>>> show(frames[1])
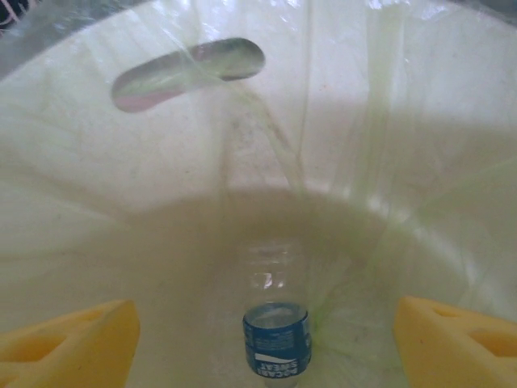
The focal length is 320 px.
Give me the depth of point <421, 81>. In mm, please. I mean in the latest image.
139
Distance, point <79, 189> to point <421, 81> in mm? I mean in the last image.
188
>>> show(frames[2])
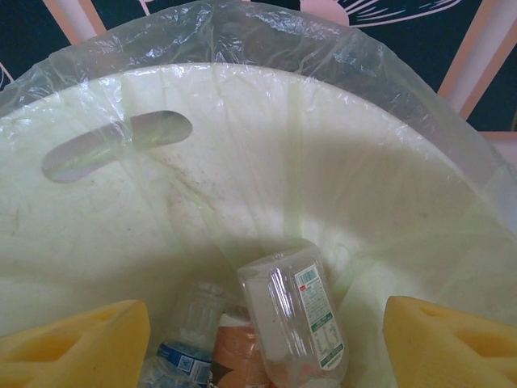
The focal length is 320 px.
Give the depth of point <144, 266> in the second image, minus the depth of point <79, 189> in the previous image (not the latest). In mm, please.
94
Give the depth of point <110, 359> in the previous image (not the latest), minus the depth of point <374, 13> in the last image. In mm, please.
-171
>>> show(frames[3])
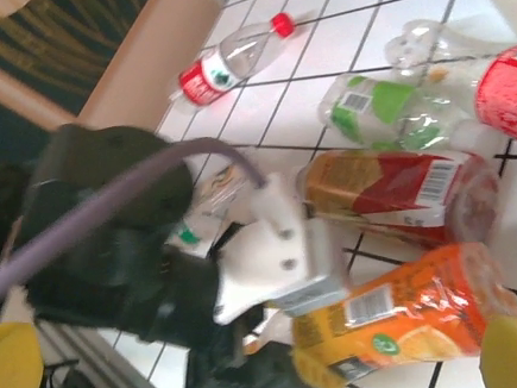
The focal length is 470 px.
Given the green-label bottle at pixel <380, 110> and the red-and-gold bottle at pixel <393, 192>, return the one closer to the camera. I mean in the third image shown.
red-and-gold bottle
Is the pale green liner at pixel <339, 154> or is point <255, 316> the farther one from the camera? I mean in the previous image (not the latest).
point <255, 316>
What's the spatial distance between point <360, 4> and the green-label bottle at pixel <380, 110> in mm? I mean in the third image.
257
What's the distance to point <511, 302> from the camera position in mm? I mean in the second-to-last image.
99
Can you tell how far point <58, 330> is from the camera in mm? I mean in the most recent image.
711
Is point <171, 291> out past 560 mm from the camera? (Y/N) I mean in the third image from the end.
N
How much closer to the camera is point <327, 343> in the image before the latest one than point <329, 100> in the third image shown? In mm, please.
196
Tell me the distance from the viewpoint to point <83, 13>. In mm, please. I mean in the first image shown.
145
